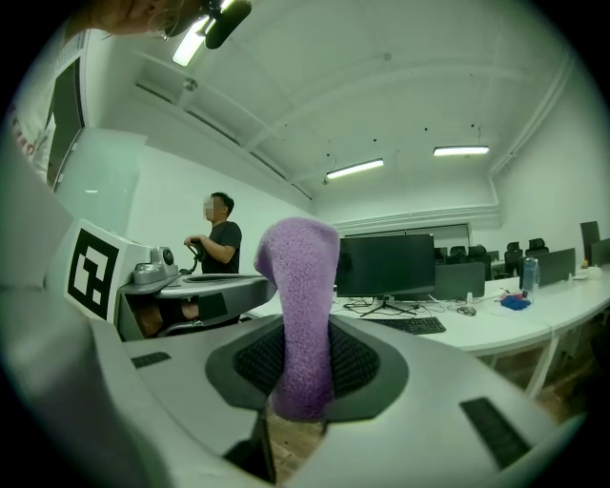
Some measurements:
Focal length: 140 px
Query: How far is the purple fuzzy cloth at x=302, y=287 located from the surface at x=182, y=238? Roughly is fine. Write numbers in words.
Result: Two hundred thirty-six centimetres.
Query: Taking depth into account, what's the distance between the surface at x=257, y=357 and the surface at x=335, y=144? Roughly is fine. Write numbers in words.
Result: Three hundred fifty-six centimetres.
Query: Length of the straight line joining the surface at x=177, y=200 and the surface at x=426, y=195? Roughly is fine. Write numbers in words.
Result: Four hundred ninety-nine centimetres.
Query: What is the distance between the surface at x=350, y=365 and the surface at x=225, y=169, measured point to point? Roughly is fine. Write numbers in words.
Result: Three hundred nine centimetres.
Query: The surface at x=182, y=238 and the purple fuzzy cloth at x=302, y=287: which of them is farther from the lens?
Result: The surface at x=182, y=238.
